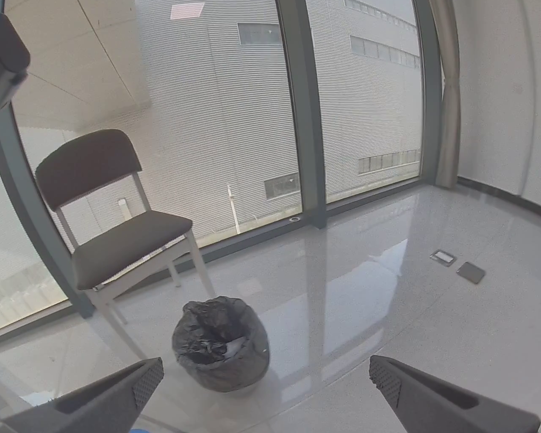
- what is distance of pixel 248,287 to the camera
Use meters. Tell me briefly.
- Somewhere near 0.973 m.
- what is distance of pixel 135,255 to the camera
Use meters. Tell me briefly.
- Somewhere near 0.512 m.
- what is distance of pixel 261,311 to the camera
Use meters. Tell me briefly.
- Somewhere near 0.830 m.
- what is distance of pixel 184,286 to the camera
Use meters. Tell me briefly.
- Somewhere near 1.034 m.
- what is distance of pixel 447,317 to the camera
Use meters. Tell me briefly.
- Somewhere near 0.633 m.
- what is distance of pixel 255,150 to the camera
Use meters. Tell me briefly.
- Somewhere near 1.238 m.
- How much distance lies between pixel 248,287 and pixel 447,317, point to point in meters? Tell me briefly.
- Looks like 0.855 m.
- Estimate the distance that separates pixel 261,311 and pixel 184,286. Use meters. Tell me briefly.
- Approximately 0.461 m.
